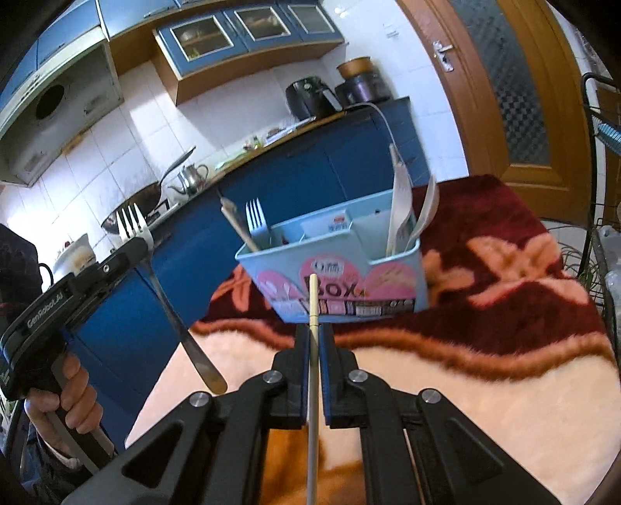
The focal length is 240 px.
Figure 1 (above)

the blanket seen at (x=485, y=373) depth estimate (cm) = 13.3
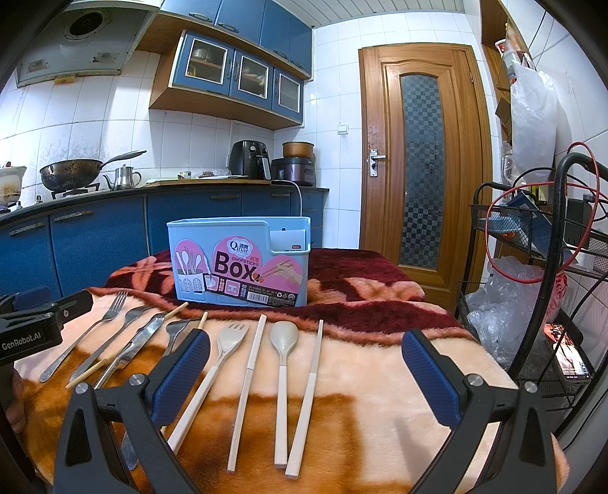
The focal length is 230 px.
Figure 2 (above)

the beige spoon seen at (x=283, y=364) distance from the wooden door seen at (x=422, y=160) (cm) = 141.5
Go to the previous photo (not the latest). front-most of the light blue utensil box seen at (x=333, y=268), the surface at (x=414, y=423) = surface at (x=414, y=423)
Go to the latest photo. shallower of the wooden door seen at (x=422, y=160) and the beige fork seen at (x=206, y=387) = beige fork
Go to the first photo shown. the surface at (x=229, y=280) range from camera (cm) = 47.4
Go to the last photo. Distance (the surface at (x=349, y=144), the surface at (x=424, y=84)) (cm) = 70.3
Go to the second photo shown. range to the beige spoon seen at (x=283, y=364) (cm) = 17.3
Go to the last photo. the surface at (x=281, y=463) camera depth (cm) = 8.7
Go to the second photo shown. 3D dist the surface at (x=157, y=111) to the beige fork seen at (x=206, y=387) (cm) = 148.2
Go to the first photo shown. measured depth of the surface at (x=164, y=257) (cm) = 67.3
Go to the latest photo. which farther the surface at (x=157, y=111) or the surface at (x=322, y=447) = surface at (x=157, y=111)
